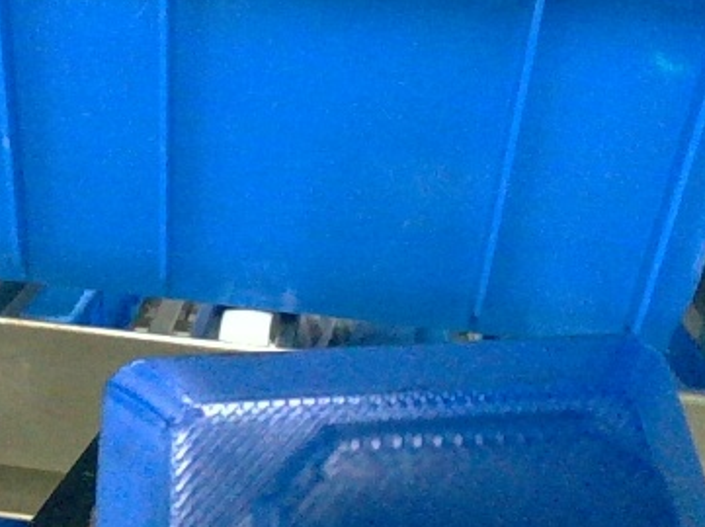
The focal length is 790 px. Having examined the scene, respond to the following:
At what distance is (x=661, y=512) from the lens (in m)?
0.066

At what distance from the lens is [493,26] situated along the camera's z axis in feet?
0.934

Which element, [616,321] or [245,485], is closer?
[245,485]

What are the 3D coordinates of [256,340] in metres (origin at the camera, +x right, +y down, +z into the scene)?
(-0.042, 0.034, 0.349)

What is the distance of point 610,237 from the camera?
1.057 ft

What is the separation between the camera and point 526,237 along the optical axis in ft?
1.060

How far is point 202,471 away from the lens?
0.068m

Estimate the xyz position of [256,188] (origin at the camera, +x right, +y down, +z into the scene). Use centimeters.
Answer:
(-3.9, -3.0, 31.6)

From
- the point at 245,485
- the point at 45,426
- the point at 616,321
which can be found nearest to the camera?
the point at 245,485

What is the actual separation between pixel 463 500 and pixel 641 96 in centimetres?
26.1

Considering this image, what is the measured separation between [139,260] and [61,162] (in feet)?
0.171

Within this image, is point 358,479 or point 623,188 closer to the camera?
point 358,479

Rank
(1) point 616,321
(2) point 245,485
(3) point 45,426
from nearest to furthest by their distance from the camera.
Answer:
1. (2) point 245,485
2. (3) point 45,426
3. (1) point 616,321

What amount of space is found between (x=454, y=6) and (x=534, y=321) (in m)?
0.136

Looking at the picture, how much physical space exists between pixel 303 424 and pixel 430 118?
24.3cm

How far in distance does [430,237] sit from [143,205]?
0.389 feet

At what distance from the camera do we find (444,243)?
325 mm

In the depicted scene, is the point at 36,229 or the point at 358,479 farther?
the point at 36,229

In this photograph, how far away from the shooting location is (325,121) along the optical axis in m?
0.304

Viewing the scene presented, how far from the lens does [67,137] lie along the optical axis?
31.1 cm

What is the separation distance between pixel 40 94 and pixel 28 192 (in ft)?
0.142

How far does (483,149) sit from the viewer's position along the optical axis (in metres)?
0.306

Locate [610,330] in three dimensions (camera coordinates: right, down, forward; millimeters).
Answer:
(107, 28, 342)
